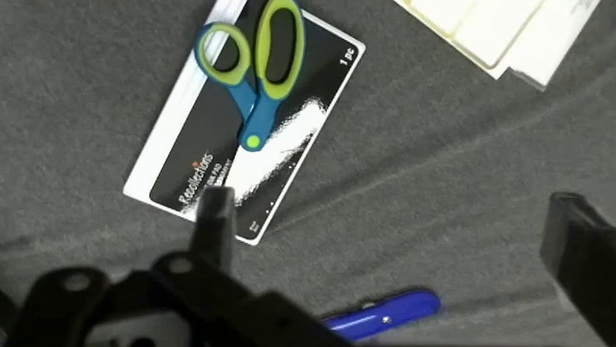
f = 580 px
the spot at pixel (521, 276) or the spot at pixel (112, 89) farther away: the spot at pixel (521, 276)
